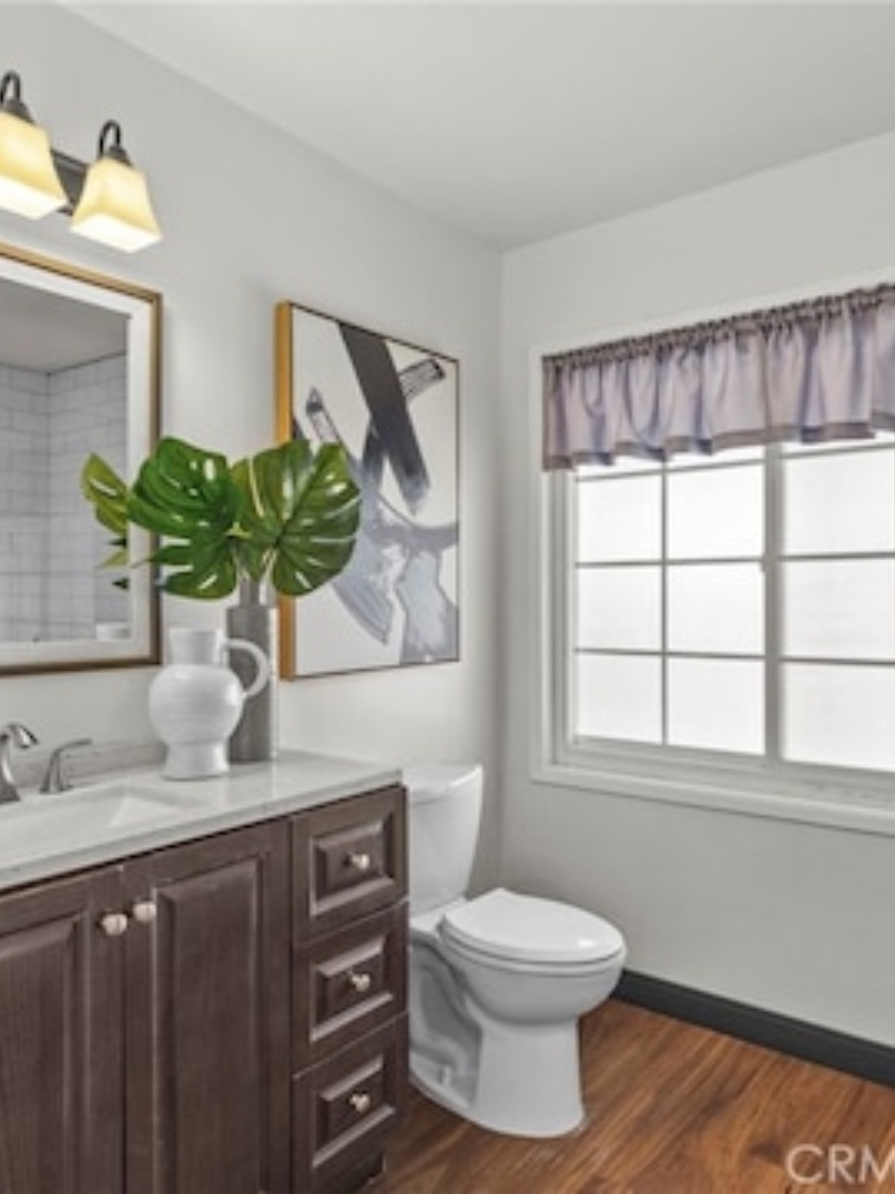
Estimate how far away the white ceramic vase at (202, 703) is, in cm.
187.7
